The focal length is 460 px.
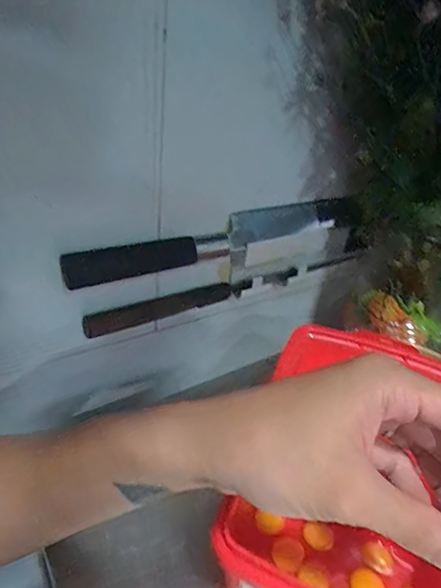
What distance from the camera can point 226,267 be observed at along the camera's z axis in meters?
0.433

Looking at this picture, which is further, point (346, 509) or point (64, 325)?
point (64, 325)

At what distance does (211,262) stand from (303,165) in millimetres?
129

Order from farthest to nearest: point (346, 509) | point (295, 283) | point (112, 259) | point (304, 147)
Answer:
1. point (295, 283)
2. point (304, 147)
3. point (112, 259)
4. point (346, 509)

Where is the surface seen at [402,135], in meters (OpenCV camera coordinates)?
(0.178, -0.155, 0.443)

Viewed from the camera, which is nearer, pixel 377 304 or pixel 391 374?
pixel 391 374

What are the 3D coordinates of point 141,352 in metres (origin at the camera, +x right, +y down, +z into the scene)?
(-0.078, 0.058, 0.454)

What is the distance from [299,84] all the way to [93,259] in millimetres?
221

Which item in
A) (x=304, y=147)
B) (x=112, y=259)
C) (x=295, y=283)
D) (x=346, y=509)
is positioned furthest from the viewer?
(x=295, y=283)

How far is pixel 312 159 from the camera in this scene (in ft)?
1.416

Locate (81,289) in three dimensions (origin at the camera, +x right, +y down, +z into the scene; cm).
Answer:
(-10.8, -0.4, 35.7)

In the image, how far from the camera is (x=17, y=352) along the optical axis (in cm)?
37.9

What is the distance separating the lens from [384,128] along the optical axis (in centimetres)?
43.7

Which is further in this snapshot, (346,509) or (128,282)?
(128,282)

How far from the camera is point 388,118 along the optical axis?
431 millimetres

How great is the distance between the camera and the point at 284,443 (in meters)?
0.190

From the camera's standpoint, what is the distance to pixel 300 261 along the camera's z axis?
0.468 m

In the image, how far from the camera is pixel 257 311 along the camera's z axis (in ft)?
1.640

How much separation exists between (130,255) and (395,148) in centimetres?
28.4

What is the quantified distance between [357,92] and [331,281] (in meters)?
0.231

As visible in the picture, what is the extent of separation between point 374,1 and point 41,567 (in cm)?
69.3

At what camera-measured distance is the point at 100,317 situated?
15.33 inches

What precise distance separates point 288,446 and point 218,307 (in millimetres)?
275
